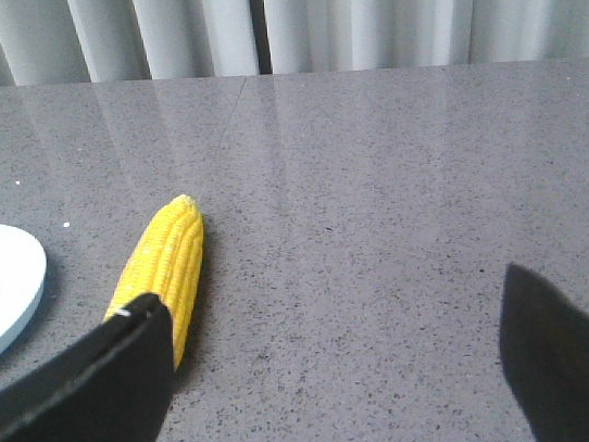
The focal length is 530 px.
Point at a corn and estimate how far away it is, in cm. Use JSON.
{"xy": [162, 266], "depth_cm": 35.0}
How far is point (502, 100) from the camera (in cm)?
63.6
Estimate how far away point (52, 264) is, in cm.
42.9
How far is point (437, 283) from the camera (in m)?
0.384
